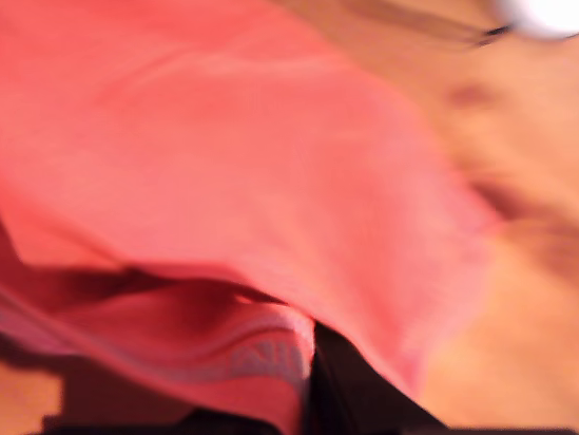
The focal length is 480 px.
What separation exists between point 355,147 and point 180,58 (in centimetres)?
9.6

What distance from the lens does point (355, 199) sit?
22.5cm

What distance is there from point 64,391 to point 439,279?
16.1 centimetres

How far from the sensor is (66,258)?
0.16 metres

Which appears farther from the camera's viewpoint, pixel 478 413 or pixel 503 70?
pixel 503 70

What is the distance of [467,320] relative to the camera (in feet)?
0.72

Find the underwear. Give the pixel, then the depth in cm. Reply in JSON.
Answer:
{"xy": [219, 153], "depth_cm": 21.4}

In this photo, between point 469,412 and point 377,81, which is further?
point 377,81

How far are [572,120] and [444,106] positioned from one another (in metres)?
0.09

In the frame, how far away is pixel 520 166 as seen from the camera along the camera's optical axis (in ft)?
0.89

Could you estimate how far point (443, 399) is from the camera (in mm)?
201

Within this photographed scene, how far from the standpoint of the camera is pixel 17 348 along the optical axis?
0.18m

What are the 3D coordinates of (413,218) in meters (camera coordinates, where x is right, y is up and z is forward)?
(0.060, 0.000, 0.230)

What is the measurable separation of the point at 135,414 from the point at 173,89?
142mm

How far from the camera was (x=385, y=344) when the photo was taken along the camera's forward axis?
0.20 meters

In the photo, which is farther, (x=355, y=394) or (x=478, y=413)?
(x=478, y=413)

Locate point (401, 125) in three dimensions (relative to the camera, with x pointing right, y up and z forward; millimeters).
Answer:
(61, 50, 261)

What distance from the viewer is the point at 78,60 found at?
0.23m
